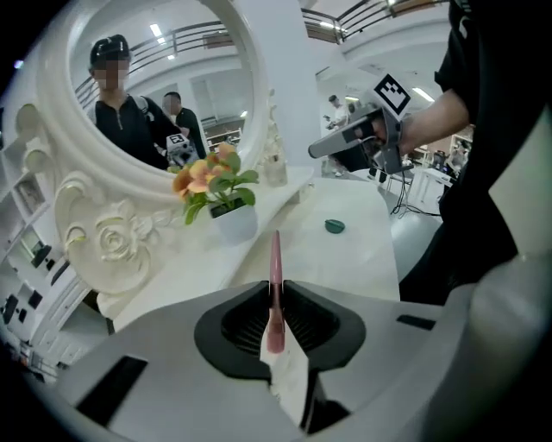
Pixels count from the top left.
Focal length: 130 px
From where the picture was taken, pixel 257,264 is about 290 millimetres away.
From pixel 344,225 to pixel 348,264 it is 119 millimetres.
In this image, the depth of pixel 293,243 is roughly 326 millimetres.
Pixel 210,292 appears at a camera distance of 152 millimetres.
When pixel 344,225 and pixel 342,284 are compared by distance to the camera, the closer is pixel 342,284.
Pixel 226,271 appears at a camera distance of 177 millimetres.
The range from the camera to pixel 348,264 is 249 millimetres.
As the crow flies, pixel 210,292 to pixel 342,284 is 229 millimetres.
